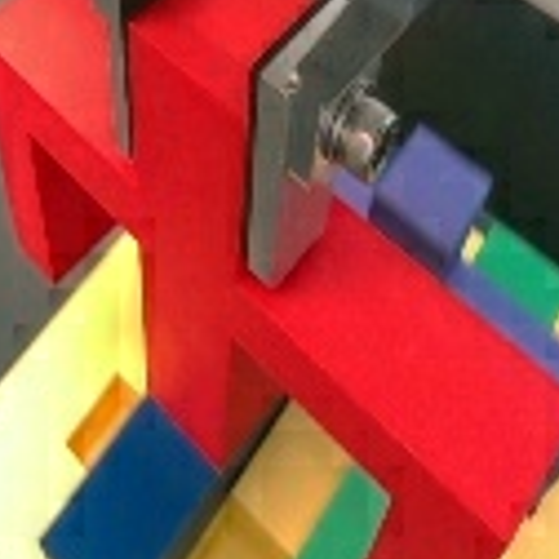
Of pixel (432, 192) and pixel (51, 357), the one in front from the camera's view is pixel (432, 192).
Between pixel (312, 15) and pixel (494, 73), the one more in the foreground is pixel (312, 15).
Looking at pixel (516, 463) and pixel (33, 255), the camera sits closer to pixel (516, 463).
